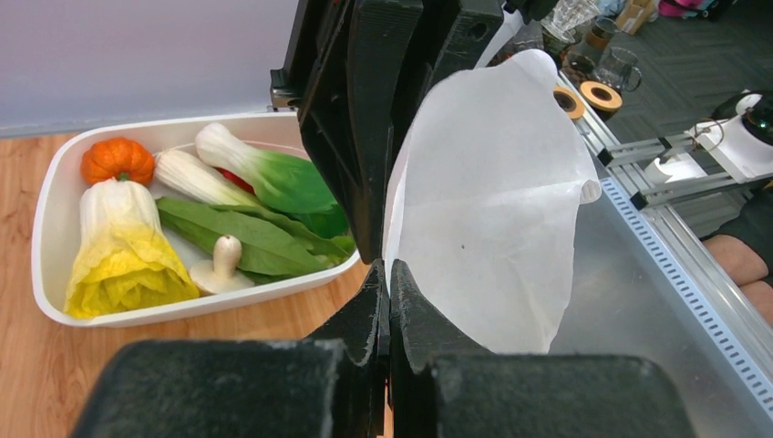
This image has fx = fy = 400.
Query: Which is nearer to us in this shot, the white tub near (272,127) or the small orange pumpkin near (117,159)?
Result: The small orange pumpkin
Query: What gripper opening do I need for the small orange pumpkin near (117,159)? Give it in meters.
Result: 0.054 meters
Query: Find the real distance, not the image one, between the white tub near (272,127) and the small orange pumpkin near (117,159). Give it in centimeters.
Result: 20.2 centimeters
